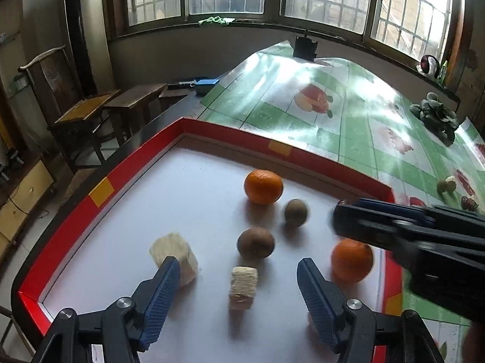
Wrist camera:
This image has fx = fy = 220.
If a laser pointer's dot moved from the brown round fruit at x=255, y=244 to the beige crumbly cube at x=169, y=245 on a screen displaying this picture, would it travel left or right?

Left

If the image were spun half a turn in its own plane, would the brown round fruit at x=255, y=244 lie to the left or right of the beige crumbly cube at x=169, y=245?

Left

